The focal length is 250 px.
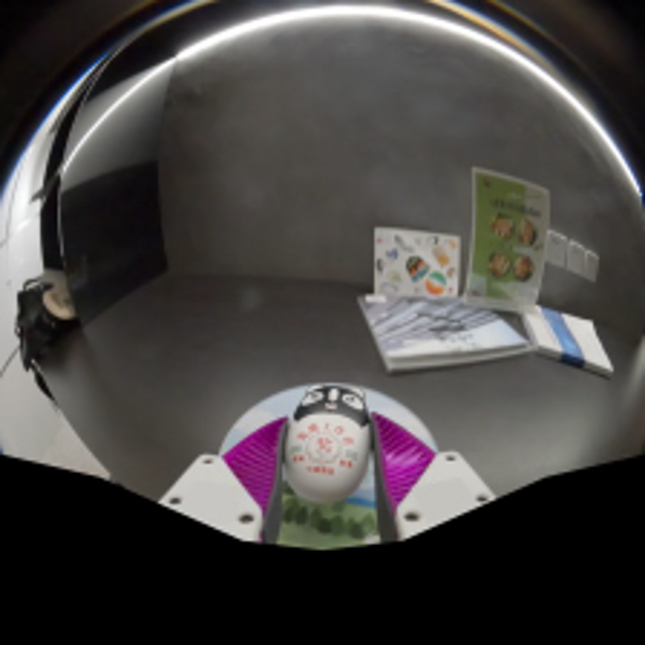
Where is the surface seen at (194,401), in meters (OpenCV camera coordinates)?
(-0.165, 0.102, 0.282)

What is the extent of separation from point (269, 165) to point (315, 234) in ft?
0.734

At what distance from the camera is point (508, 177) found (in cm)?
35.0

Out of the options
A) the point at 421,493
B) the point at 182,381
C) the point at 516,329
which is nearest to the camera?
the point at 421,493

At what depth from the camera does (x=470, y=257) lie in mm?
468

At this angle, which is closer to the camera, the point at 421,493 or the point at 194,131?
the point at 421,493

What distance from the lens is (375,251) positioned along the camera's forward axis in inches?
20.93

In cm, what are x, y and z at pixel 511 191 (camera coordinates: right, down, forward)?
(40.2, -27.9, 36.3)

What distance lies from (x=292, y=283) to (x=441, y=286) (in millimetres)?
369

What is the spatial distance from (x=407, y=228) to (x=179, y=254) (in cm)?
71.1

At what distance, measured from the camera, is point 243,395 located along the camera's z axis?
0.298 m

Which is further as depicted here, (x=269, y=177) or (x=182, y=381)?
(x=269, y=177)

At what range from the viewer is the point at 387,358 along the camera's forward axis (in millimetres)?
342

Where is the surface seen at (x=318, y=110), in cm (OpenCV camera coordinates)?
(-1.2, -51.1, 44.7)

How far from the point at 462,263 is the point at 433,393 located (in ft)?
1.297

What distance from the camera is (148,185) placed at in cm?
58.4

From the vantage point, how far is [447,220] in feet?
1.663

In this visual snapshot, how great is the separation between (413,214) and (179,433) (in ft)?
1.986

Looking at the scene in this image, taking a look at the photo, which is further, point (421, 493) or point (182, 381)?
point (182, 381)

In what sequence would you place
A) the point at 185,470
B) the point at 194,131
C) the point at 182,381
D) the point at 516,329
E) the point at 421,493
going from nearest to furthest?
1. the point at 421,493
2. the point at 185,470
3. the point at 182,381
4. the point at 516,329
5. the point at 194,131

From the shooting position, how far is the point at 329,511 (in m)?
0.168

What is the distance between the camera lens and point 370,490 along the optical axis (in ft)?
0.605

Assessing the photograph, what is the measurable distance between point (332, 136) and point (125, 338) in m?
0.648
